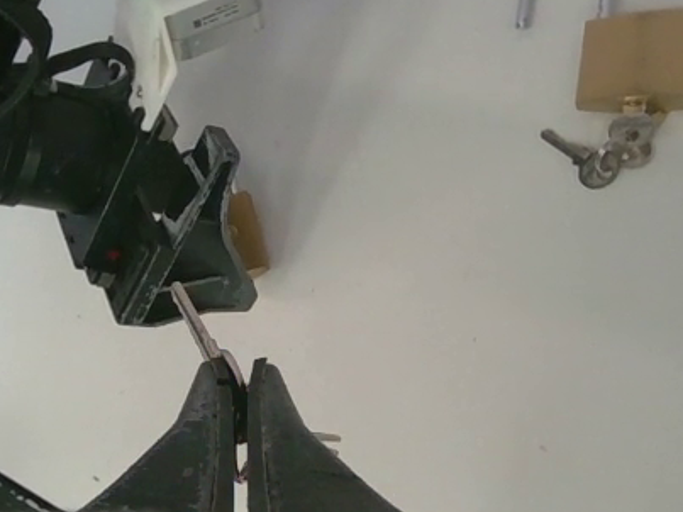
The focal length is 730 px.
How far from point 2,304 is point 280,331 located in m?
0.222

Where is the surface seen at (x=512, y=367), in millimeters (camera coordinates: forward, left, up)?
(361, -81, -54)

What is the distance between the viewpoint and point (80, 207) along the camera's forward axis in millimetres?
319

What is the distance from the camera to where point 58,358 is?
463 millimetres

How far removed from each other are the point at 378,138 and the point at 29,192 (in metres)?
0.199

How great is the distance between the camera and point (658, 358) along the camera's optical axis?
1.117 ft

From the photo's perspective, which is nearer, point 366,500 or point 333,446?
point 366,500

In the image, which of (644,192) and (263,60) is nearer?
(644,192)

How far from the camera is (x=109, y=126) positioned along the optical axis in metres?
0.310

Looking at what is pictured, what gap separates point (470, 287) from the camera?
0.379 metres

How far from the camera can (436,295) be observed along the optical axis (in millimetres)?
384

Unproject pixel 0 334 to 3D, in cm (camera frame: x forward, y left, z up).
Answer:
(48.7, 24.0, -5.5)

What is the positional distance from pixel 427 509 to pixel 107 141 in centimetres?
22.9

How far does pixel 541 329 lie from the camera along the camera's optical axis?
0.362 meters

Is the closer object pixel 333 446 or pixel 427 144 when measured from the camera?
pixel 333 446

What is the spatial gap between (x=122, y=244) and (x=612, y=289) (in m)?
0.227

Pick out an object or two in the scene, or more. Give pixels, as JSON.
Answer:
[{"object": "small silver key", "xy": [197, 321]}]

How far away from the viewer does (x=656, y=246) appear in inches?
13.96
